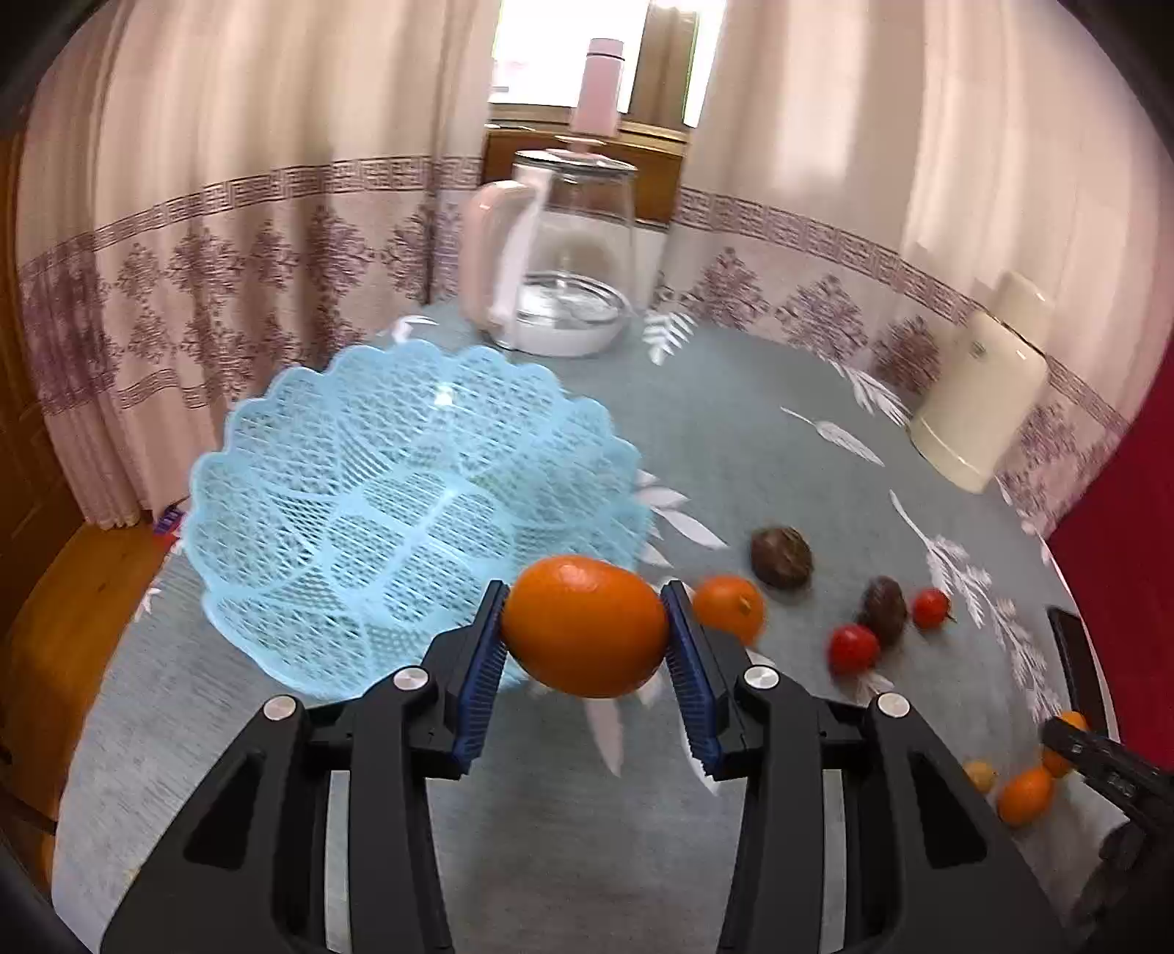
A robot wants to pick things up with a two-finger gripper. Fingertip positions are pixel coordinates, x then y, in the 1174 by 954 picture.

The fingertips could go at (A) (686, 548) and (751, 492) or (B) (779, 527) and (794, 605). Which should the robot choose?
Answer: B

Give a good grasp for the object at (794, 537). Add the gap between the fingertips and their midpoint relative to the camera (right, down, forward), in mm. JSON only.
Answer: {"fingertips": [[735, 530], [820, 592]], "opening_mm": 66, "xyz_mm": [116, 47, 248]}

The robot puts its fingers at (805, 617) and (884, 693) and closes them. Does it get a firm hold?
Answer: Yes

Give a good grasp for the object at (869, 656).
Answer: [[809, 621], [881, 688]]

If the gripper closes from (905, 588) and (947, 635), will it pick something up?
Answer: Yes

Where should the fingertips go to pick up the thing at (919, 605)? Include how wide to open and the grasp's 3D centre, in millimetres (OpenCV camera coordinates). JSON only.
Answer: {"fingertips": [[905, 589], [946, 638]], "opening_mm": 48, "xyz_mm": [229, 88, 228]}

